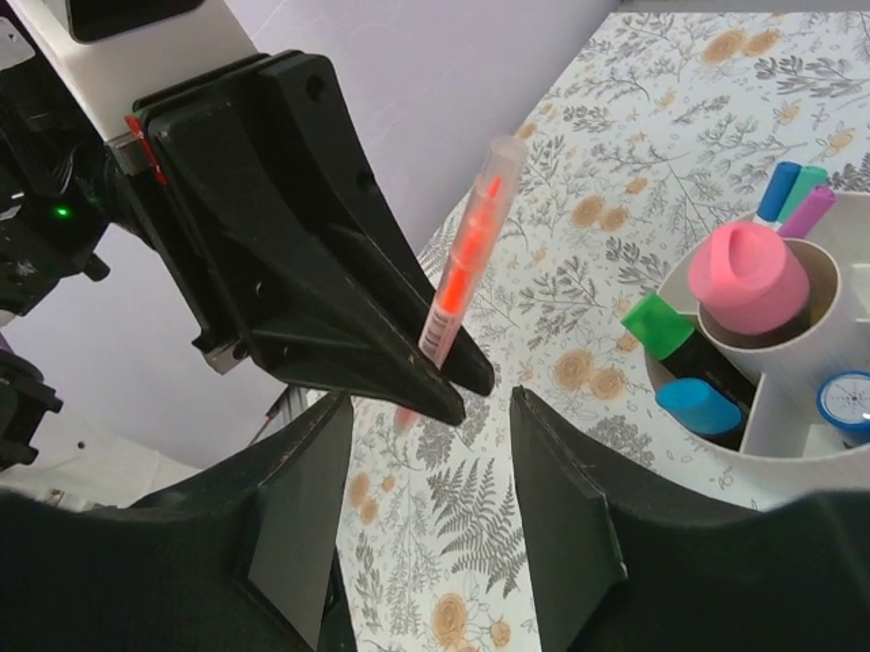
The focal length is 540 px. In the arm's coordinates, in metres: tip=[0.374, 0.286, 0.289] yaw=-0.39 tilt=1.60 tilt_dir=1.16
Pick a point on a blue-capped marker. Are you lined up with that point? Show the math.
Blue-capped marker: pixel (702, 404)
Going straight down, the gripper lands at: (780, 600)
Error right in the image ≈ 0.033 m (measured parallel to the ground, though from here the point appears left of the landing spot)
Error up in the image ≈ 0.049 m
Image right, in the arm's axes = (cos(yaw), sin(yaw)) = (cos(-0.39), sin(-0.39)) = (0.925, -0.380)
Image up, in the arm's axes = (-sin(yaw), cos(yaw)) = (0.380, 0.925)
Move = error right × image right + error up × image up = 0.033 × (0.925, -0.380) + 0.049 × (0.380, 0.925) = (0.049, 0.033) m
New position = tip + move = (0.374, 0.286) + (0.049, 0.033) = (0.423, 0.319) m
Length of the move = √(0.049² + 0.033²) = 0.059 m
Lined up (within 0.02 m)? 0.059 ≥ 0.02, so no
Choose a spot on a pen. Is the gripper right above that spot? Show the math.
Pen: pixel (461, 272)
Going straight down, the gripper lands at: (780, 600)
Error right in the image ≈ 0.030 m (measured parallel to the ground, though from here the point appears left of the landing spot)
Error up in the image ≈ 0.014 m
Image right, in the arm's axes = (cos(yaw), sin(yaw)) = (cos(-0.39), sin(-0.39)) = (0.925, -0.380)
Image up, in the arm's axes = (-sin(yaw), cos(yaw)) = (0.380, 0.925)
Move = error right × image right + error up × image up = 0.030 × (0.925, -0.380) + 0.014 × (0.380, 0.925) = (0.033, 0.002) m
New position = tip + move = (0.374, 0.286) + (0.033, 0.002) = (0.407, 0.288) m
Length of the move = √(0.033² + 0.002²) = 0.033 m
Lined up (within 0.02 m)? 0.033 ≥ 0.02, so no
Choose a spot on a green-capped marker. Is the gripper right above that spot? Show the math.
Green-capped marker: pixel (658, 326)
Going straight down, the gripper lands at: (780, 600)
Error right in the image ≈ 0.020 m (measured parallel to the ground, though from here the point appears left of the landing spot)
Error up in the image ≈ 0.122 m
Image right, in the arm's axes = (cos(yaw), sin(yaw)) = (cos(-0.39), sin(-0.39)) = (0.925, -0.380)
Image up, in the arm's axes = (-sin(yaw), cos(yaw)) = (0.380, 0.925)
Move = error right × image right + error up × image up = 0.020 × (0.925, -0.380) + 0.122 × (0.380, 0.925) = (0.065, 0.105) m
New position = tip + move = (0.374, 0.286) + (0.065, 0.105) = (0.439, 0.391) m
Length of the move = √(0.065² + 0.105²) = 0.123 m
Lined up (within 0.02 m)? 0.123 ≥ 0.02, so no
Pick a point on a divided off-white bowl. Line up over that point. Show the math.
Divided off-white bowl: pixel (761, 438)
Going straight down, the gripper lands at: (780, 600)
Error right in the image ≈ 0.042 m (measured parallel to the ground, though from here the point appears left of the landing spot)
Error up in the image ≈ 0.047 m
Image right, in the arm's axes = (cos(yaw), sin(yaw)) = (cos(-0.39), sin(-0.39)) = (0.925, -0.380)
Image up, in the arm's axes = (-sin(yaw), cos(yaw)) = (0.380, 0.925)
Move = error right × image right + error up × image up = 0.042 × (0.925, -0.380) + 0.047 × (0.380, 0.925) = (0.057, 0.028) m
New position = tip + move = (0.374, 0.286) + (0.057, 0.028) = (0.431, 0.314) m
Length of the move = √(0.057² + 0.028²) = 0.064 m
Lined up already (within 0.02 m)? 0.064 ≥ 0.02, so no
